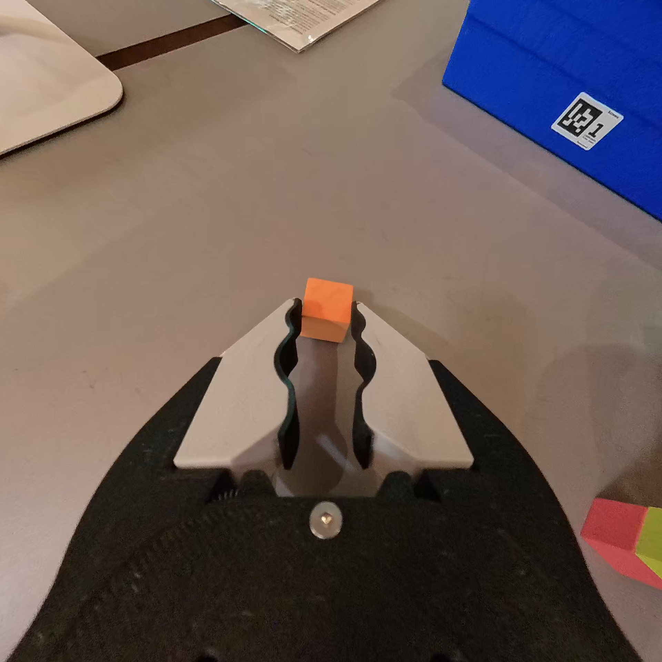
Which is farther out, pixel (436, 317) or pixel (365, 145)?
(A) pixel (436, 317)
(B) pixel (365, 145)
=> B
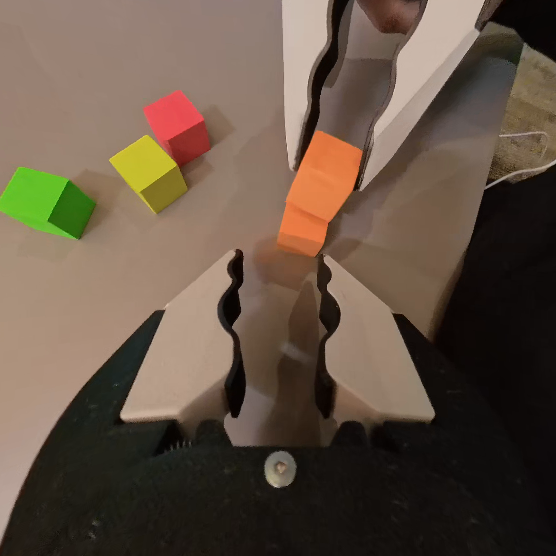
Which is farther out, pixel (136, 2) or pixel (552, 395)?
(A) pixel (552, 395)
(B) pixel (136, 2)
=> B
